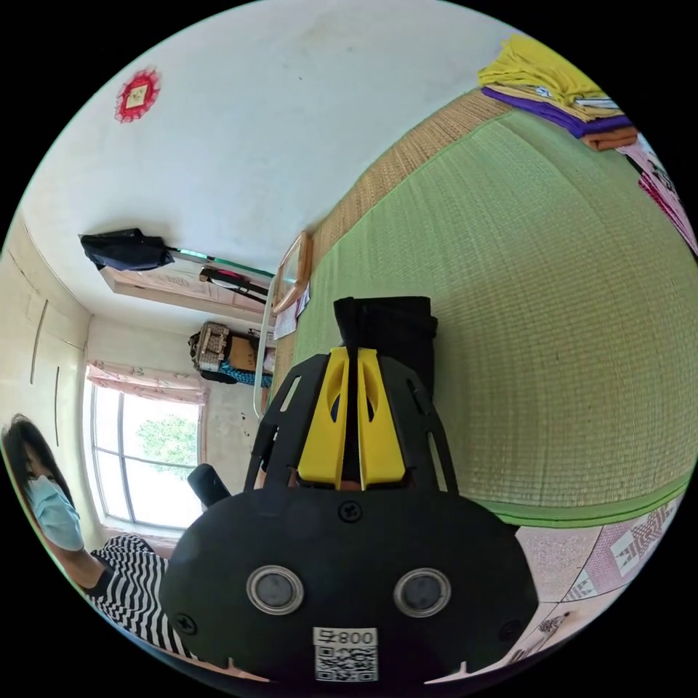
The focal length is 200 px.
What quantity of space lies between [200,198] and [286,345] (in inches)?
39.80

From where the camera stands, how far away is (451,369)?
0.324 metres

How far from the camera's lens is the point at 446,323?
347mm

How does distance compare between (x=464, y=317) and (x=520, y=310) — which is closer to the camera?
(x=520, y=310)

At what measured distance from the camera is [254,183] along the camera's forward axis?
74.0 centimetres

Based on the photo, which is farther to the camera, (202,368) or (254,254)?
(202,368)

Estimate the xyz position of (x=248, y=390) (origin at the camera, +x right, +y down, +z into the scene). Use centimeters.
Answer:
(-167.3, 60.6, 300.3)

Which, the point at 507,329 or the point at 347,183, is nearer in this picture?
the point at 507,329

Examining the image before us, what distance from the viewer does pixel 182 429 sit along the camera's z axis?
8.000ft

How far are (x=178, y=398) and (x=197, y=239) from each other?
2544 millimetres

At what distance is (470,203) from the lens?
31.6 cm

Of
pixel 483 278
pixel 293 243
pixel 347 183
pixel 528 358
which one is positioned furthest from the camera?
pixel 293 243

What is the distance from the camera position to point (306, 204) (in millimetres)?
909

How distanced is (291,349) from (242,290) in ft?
2.782

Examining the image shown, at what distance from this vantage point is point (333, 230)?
866 mm

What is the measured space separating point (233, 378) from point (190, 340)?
84.9 cm

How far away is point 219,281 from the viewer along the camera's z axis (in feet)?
4.293

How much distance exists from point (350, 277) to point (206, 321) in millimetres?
2441

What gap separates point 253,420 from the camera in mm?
2984

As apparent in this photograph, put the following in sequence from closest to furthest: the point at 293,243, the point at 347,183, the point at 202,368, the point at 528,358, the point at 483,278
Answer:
the point at 528,358 < the point at 483,278 < the point at 347,183 < the point at 293,243 < the point at 202,368

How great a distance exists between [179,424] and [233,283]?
8.860 ft

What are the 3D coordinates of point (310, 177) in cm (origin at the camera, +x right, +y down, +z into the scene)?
(-19.9, -84.3, 75.4)

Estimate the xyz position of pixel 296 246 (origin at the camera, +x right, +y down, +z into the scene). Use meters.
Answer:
(-0.326, -0.623, 1.069)
